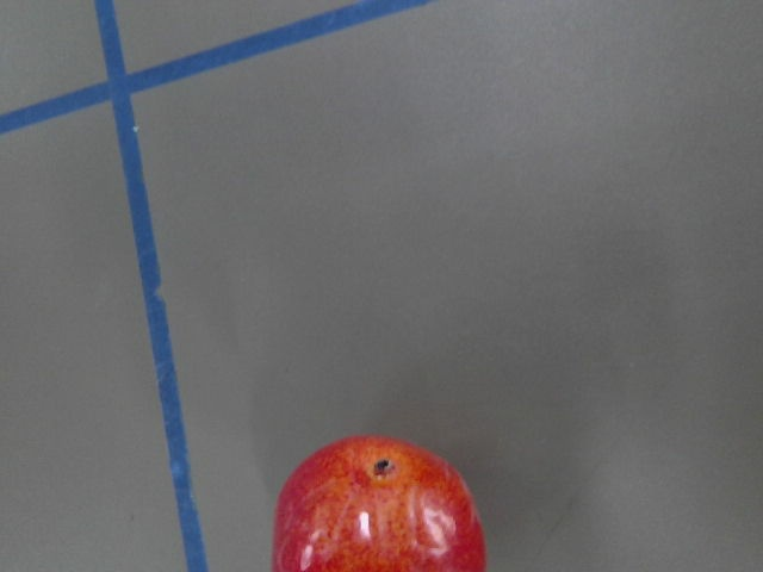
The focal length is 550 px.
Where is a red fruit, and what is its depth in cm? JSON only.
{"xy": [372, 503], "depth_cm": 17.0}
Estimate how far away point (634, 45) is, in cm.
22.7
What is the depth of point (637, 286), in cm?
22.4
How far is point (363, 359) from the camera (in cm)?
24.2
